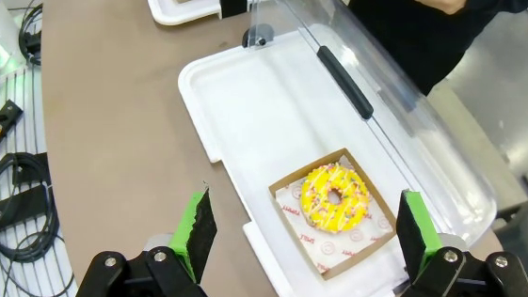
Verify: width of the yellow donut > 4.8 cm? Answer: Yep
